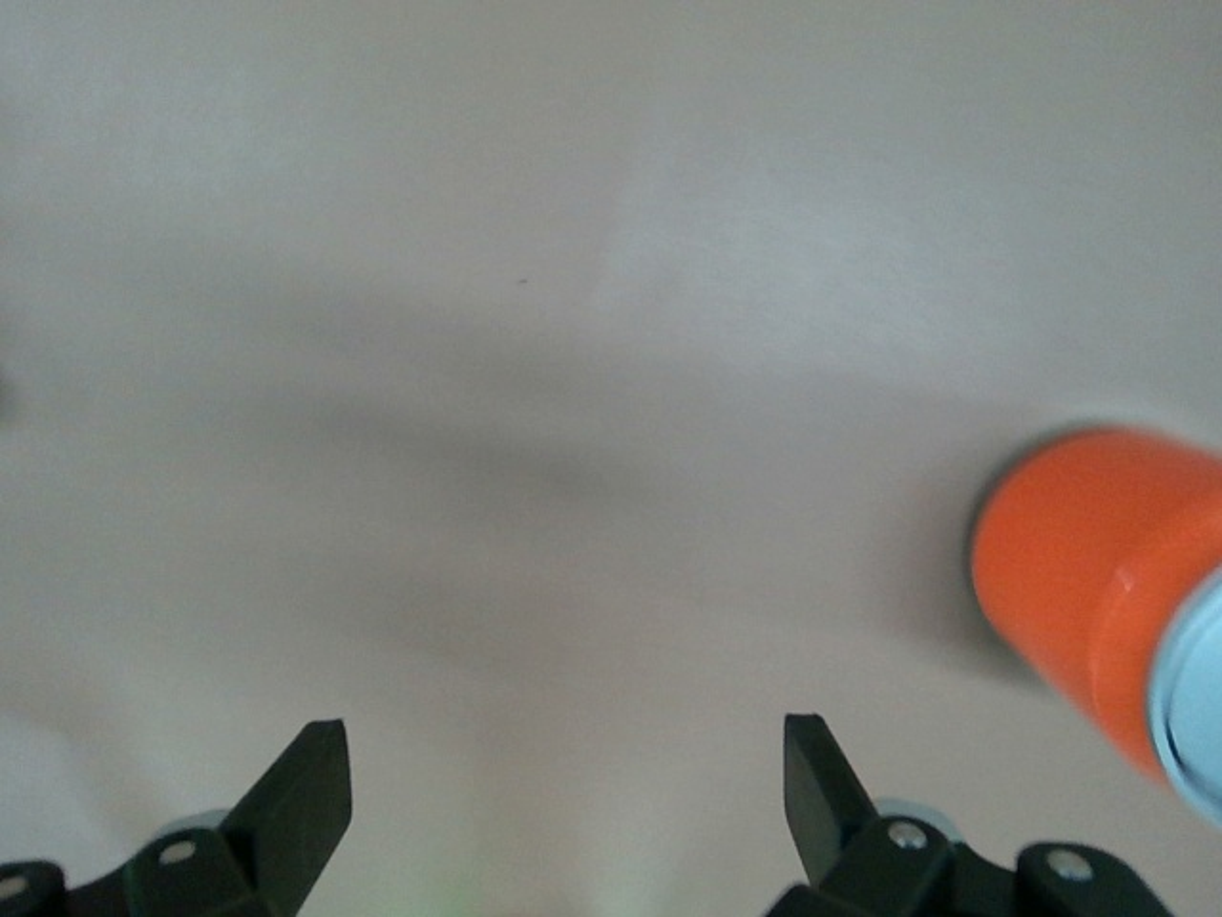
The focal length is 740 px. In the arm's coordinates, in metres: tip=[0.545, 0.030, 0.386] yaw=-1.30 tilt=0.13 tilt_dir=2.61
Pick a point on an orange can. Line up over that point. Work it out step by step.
Orange can: pixel (1096, 535)
Spot straight below the gripper: (644, 435)
Gap right in the picture: about 0.257 m
Gap up in the picture: about -0.034 m
Picture right, in the arm's axes = (cos(yaw), sin(yaw)) = (cos(-1.30), sin(-1.30)) = (0.267, -0.964)
Picture up, in the arm's axes = (-sin(yaw), cos(yaw)) = (0.964, 0.267)
Move = gap right * picture right + gap up * picture up = 0.257 * (0.267, -0.964) + (-0.034) * (0.964, 0.267) = (0.036, -0.257) m
Goal = tip + move = (0.545, 0.030) + (0.036, -0.257) = (0.581, -0.227) m
Length of the move = sqrt(0.036^2 + (-0.257)^2) = 0.260 m
Lined up before moving (within 0.02 m)? 0.260 >= 0.02, so no
